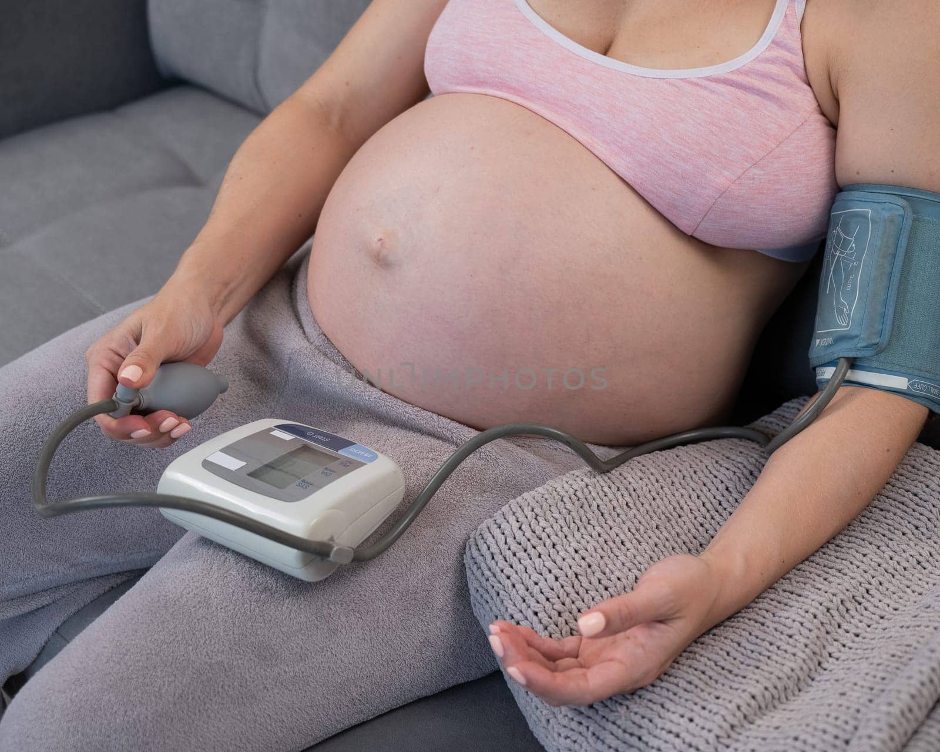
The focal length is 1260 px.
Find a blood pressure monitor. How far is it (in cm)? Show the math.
Position in the image: (285, 490)
Edge pixels: (161, 482), (402, 497)
Size in pixels = √((402 - 161)² + (497 - 482)²) = 241 px
Real size ≈ 14.0 cm
Depth = focal length · real size / size in pixels = 1260 · 14.0 / 241 = 73.2 cm
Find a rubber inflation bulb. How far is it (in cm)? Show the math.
Position in the image: (181, 390)
Edge pixels: (140, 397), (228, 382)
Size in pixels = √((228 - 140)² + (397 - 382)²) = 89 px
Real size ≈ 5.5 cm
Depth = focal length · real size / size in pixels = 1260 · 5.5 / 89 = 77.9 cm
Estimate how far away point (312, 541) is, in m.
0.69
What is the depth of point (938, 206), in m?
0.73
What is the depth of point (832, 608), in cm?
71.2
